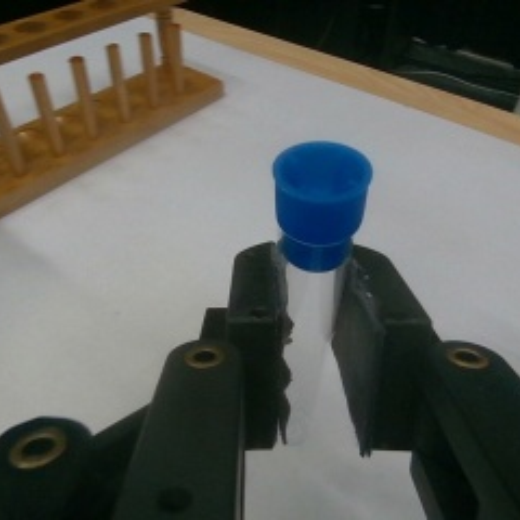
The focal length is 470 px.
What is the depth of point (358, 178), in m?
0.075
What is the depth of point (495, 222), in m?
0.316
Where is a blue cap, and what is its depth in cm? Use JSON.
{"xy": [321, 167], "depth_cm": 7.6}
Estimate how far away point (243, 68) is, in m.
0.472
